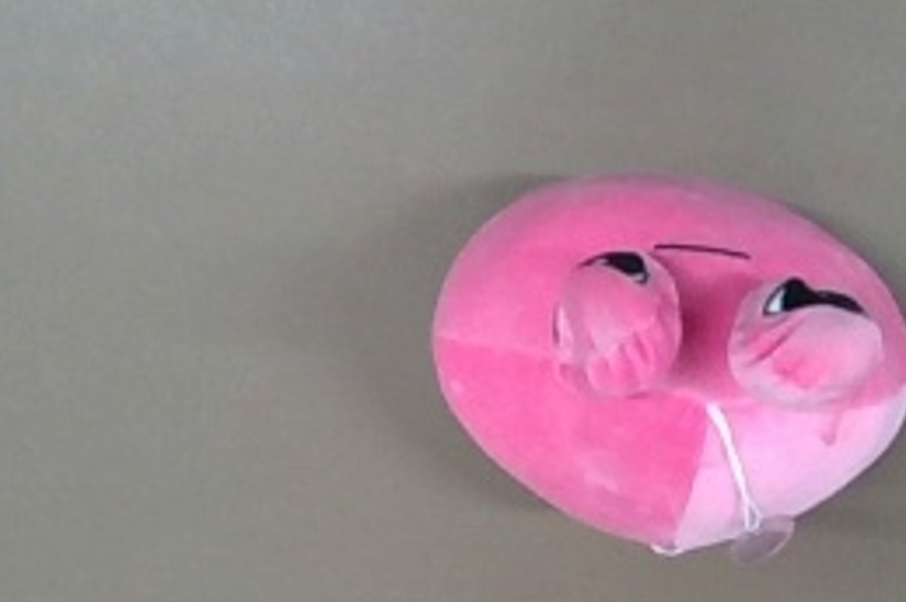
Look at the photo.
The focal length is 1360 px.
The pink toy is approximately 17.0 centimetres in width.
